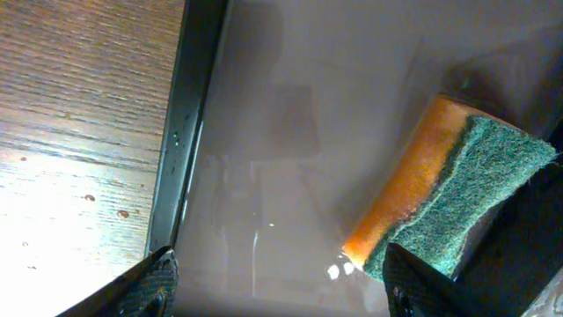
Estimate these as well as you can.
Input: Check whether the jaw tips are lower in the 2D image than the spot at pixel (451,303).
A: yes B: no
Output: B: no
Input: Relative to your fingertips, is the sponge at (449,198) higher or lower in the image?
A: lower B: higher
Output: B: higher
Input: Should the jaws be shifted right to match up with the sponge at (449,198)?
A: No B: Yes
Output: B: Yes
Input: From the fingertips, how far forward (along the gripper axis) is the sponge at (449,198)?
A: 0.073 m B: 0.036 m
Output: B: 0.036 m
